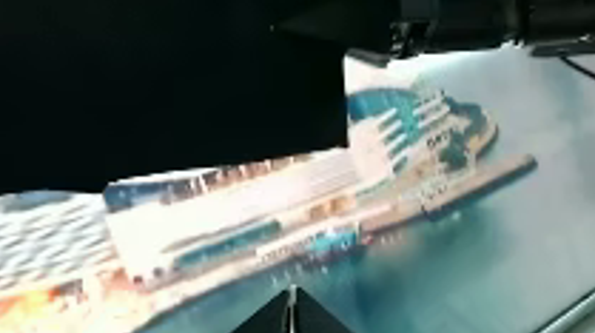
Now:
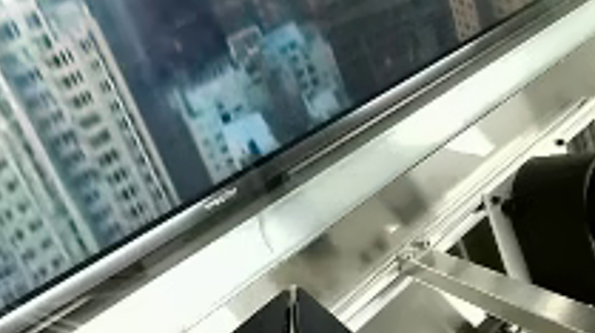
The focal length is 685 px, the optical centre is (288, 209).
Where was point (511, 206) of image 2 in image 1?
out of view
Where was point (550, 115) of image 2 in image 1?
out of view
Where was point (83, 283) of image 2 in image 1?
out of view
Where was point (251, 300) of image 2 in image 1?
out of view
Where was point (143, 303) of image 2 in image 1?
out of view
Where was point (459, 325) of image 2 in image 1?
out of view
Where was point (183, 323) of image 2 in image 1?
out of view
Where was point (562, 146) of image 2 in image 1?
out of view
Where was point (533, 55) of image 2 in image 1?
out of view
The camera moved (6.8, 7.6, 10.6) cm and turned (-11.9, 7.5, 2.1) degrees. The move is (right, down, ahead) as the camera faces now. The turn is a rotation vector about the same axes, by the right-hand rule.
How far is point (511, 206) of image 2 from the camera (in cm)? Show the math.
In image 1: out of view, so can't triangulate
Depth by eye ≈ 62.8 cm
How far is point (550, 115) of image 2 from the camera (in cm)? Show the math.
In image 1: out of view, so can't triangulate
Depth by eye ≈ 70.7 cm
